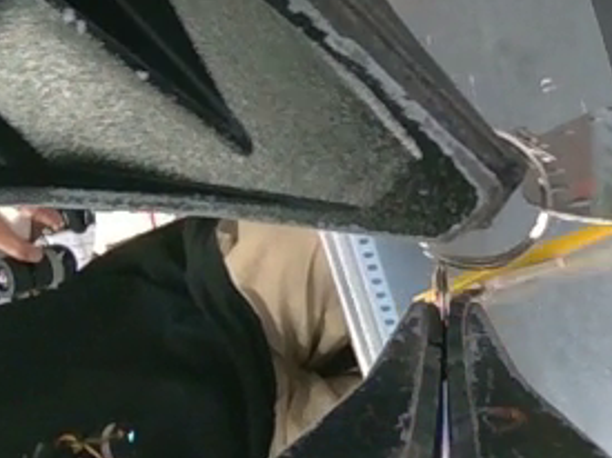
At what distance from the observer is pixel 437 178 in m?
0.133

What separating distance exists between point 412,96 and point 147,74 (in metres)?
0.039

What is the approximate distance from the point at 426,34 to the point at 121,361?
0.594 m

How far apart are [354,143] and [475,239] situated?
23 millimetres

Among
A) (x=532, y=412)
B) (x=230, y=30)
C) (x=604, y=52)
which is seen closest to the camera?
(x=532, y=412)

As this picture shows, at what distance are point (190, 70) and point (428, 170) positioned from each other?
0.123ft

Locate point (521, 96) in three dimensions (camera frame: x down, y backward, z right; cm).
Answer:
(-6.5, -45.9, 10.6)

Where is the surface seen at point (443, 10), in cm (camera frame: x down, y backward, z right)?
(-11.7, -50.5, 7.4)

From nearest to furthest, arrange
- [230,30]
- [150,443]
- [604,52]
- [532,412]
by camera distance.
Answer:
1. [532,412]
2. [230,30]
3. [604,52]
4. [150,443]

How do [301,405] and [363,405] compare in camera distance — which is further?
[301,405]

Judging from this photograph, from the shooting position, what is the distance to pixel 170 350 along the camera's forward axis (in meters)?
1.016

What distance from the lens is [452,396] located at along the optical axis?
102mm

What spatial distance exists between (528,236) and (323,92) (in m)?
0.036

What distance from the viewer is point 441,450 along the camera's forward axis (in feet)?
0.294

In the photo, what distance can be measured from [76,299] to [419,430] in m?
0.978

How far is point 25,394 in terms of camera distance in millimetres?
998

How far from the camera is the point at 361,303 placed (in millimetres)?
746

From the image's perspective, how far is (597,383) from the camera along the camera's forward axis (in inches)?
18.56

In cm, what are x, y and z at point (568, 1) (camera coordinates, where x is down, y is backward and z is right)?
(-9.9, -40.4, 11.5)

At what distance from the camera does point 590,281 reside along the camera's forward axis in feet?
1.478

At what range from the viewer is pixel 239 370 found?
100.7 centimetres

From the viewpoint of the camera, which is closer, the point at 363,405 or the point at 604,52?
the point at 363,405

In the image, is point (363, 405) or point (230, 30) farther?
point (230, 30)
